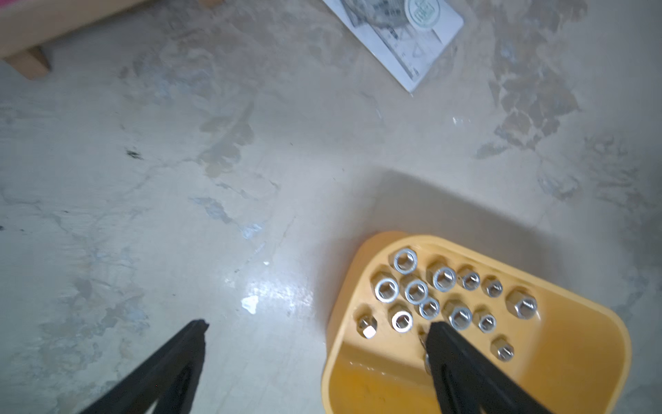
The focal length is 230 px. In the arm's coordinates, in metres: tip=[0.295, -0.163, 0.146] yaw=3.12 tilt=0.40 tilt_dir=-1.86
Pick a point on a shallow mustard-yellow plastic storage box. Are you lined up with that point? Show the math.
Shallow mustard-yellow plastic storage box: pixel (573, 358)
Where the gripper would land: (306, 245)
Offset right in the picture ≈ 0.255 m
Offset up in the picture ≈ -0.105 m
Picture right, in the arm's axes = (cos(yaw), sin(yaw)) = (cos(3.12), sin(3.12)) = (-1.000, 0.022)
Picture up, in the arm's axes = (-sin(yaw), cos(yaw)) = (-0.022, -1.000)
Move = offset right × picture right + offset up × picture up = 0.255 × (-1.000, 0.022) + (-0.105) × (-0.022, -1.000) = (-0.253, 0.111) m
Target = tip + move = (0.295, -0.163) + (-0.253, 0.111) = (0.042, -0.052) m
Distance to move = √((-0.253)² + 0.111²) = 0.276 m
Lined up (within 0.02 m)? 0.276 ≥ 0.02, so no
